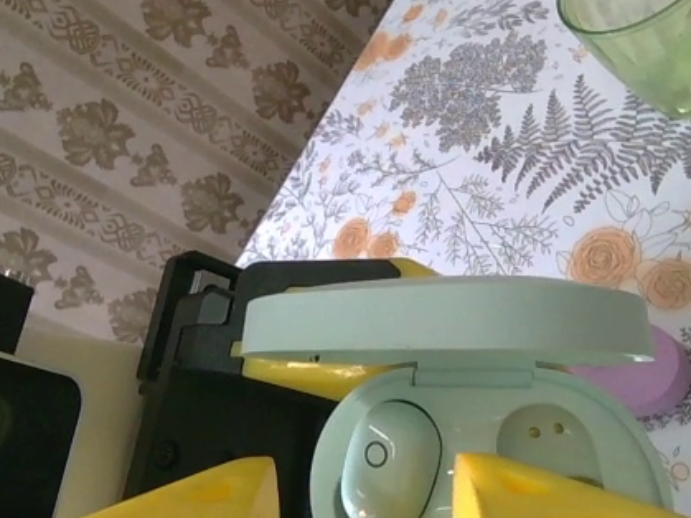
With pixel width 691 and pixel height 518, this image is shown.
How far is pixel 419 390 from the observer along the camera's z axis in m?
0.11

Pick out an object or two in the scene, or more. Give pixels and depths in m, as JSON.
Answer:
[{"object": "seated earbud", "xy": [385, 461], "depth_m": 0.107}, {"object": "charging case", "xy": [475, 416], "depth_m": 0.105}]

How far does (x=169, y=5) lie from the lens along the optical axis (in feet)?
2.01

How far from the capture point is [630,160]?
36.5 cm

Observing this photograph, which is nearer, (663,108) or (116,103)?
(663,108)

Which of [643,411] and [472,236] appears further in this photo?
[472,236]

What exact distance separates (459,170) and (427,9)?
0.694ft

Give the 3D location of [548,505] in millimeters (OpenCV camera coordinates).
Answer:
(23, 28, 74)

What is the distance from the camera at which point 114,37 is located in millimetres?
595

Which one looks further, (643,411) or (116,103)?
(116,103)

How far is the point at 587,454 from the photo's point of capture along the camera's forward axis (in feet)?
0.33

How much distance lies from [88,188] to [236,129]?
0.530 ft

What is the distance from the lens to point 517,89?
0.46m

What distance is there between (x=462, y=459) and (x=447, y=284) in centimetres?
2.4

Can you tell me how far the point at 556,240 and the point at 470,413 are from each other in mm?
294

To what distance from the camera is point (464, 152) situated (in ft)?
1.54

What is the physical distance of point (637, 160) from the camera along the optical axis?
0.36m

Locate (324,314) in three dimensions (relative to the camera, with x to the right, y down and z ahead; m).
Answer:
(-0.003, 0.008, 0.097)
